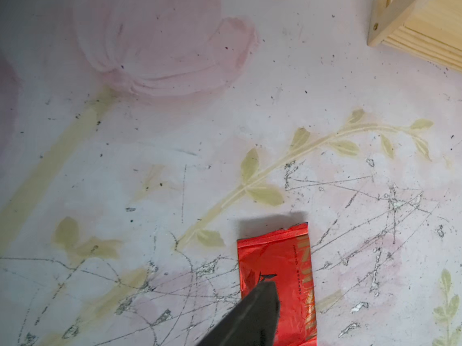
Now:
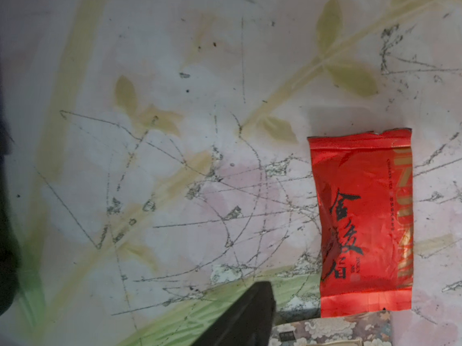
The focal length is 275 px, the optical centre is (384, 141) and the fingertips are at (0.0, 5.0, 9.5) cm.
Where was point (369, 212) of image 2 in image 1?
[282, 284]
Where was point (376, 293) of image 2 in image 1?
out of view
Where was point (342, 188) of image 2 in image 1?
[263, 271]
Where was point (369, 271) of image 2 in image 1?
[284, 330]
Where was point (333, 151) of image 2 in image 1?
[254, 246]
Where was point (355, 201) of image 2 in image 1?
[272, 278]
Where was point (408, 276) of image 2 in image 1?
[313, 328]
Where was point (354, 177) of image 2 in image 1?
[271, 262]
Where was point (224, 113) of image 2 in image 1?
[163, 233]
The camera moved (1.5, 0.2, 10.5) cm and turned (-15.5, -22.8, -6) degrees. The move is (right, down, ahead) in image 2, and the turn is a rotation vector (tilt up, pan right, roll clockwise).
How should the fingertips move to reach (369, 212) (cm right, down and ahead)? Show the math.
Match in image 1: (282, 284)
Lens distortion: small, but non-square pixels can throw off triangulation
Depth ≈ 14.6 cm
Right of the camera ≈ -0.8 cm
Down from the camera ≈ 3.5 cm
From the fingertips = (right, down, depth) − fingertips = (-0.8, 3.5, 14.6) − (0.0, 5.0, 9.5) = (-0.8, -1.5, 5.1) cm
Between the fingers? no
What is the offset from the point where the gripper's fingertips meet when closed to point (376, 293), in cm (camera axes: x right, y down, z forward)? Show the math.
Match in image 1: out of view, so can't triangulate
Depth ≈ 16.1 cm
Right of the camera ≈ -0.5 cm
Down from the camera ≈ 8.4 cm
From the fingertips = (right, down, depth) − fingertips = (-0.5, 8.4, 16.1) − (0.0, 5.0, 9.5) = (-0.5, 3.4, 6.6) cm
Between the fingers? no
